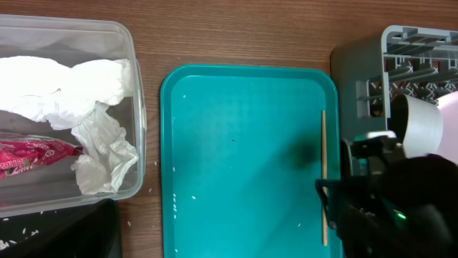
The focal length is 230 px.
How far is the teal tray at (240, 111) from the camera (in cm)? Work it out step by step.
Actual size ≈ 30.3 cm
Edge pixels: (162, 161), (338, 161)
Size in the image = 338 - 162 = 176 px
Distance = focal length * actual size / size in the image = 230 * 30.3 / 176 = 39.6 cm
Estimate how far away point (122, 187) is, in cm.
24.0
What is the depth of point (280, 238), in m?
0.39
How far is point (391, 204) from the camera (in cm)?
18.1
